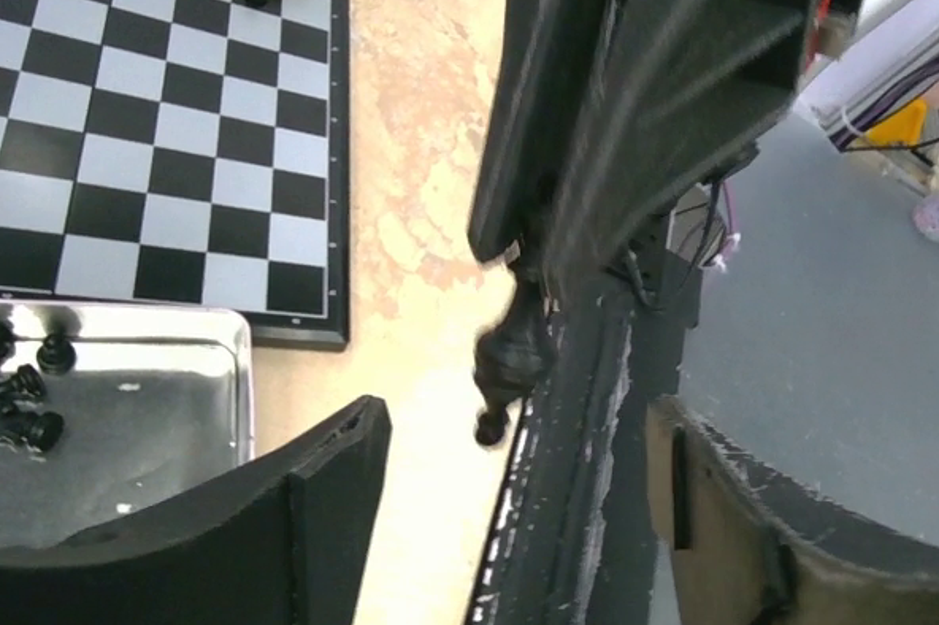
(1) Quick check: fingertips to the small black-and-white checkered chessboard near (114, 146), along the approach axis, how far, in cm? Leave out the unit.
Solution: 22.6
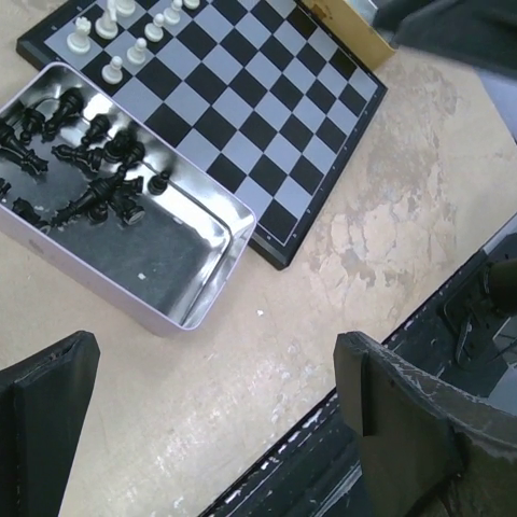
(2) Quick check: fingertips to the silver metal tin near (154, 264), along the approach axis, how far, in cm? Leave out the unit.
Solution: 16.9
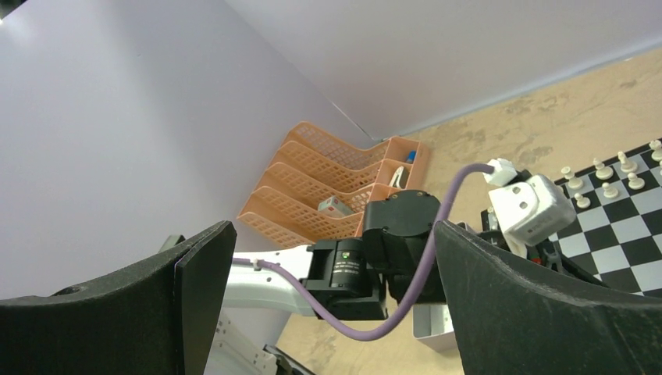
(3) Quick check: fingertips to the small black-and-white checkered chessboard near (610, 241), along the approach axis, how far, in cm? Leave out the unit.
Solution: 13.3
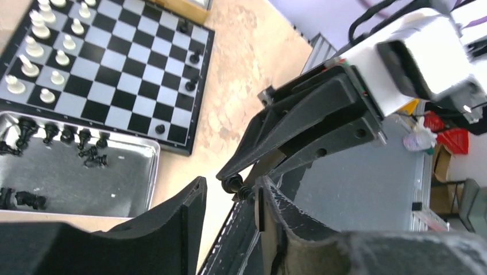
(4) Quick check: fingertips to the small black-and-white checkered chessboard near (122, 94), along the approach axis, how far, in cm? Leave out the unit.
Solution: 24.0
